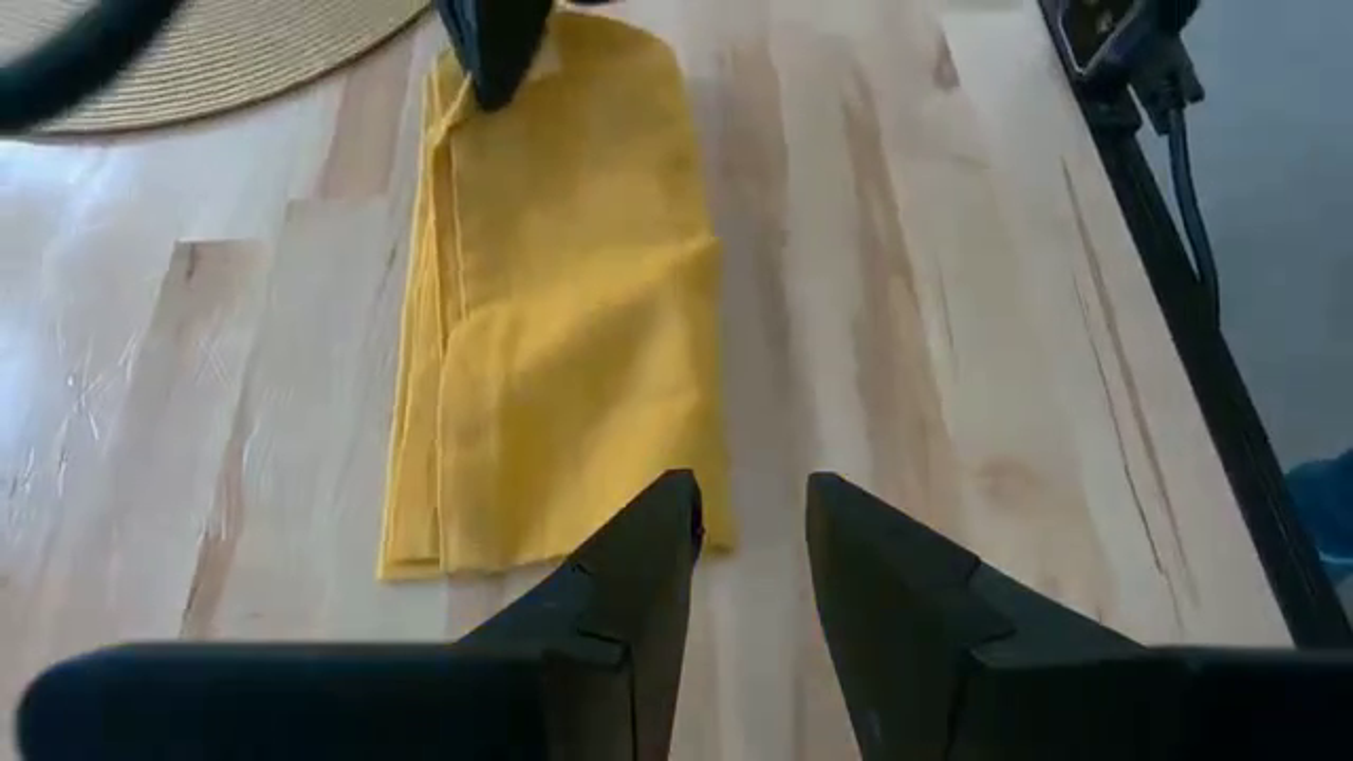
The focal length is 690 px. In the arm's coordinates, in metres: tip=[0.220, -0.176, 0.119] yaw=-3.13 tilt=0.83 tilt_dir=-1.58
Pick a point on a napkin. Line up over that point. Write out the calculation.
Napkin: pixel (563, 318)
Where the gripper would land: (704, 628)
Offset right in the picture: about -0.052 m
Offset up in the picture: about 0.111 m
Picture right, in the arm's axes = (cos(yaw), sin(yaw)) = (cos(-3.13), sin(-3.13)) = (-1.000, -0.012)
Picture up, in the arm's axes = (-sin(yaw), cos(yaw)) = (0.012, -1.000)
Move = offset right * picture right + offset up * picture up = -0.052 * (-1.000, -0.012) + 0.111 * (0.012, -1.000) = (0.053, -0.110) m
Goal = tip + move = (0.220, -0.176) + (0.053, -0.110) = (0.273, -0.286) m
Distance to move = sqrt(0.053^2 + (-0.110)^2) = 0.122 m
Lined up to begin with (within 0.02 m)? 0.122 >= 0.02, so no
